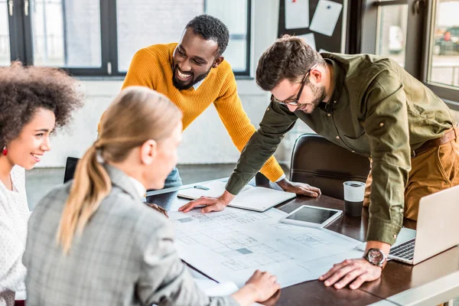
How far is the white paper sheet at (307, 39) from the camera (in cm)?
471.9
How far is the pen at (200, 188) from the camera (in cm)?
229.3
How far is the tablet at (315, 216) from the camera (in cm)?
192.2
